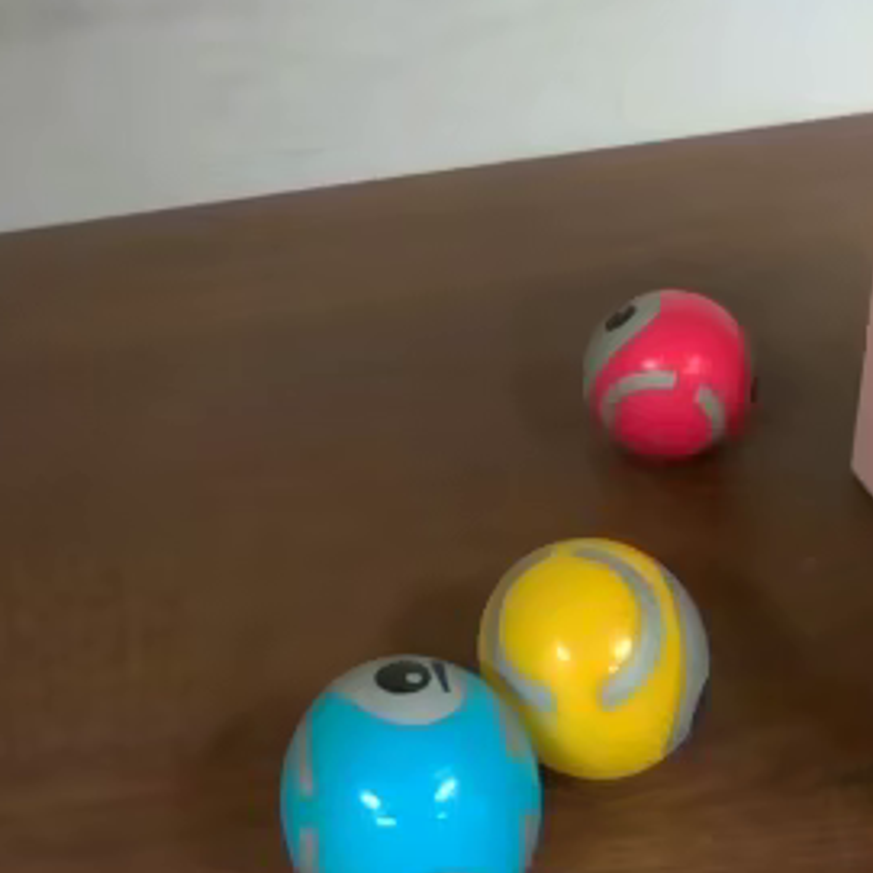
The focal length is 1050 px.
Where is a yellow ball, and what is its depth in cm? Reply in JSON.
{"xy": [591, 623], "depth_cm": 25.1}
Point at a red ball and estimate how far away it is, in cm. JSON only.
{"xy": [671, 362], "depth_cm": 34.9}
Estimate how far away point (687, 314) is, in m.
0.357
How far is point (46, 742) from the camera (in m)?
0.305
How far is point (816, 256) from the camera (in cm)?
48.4
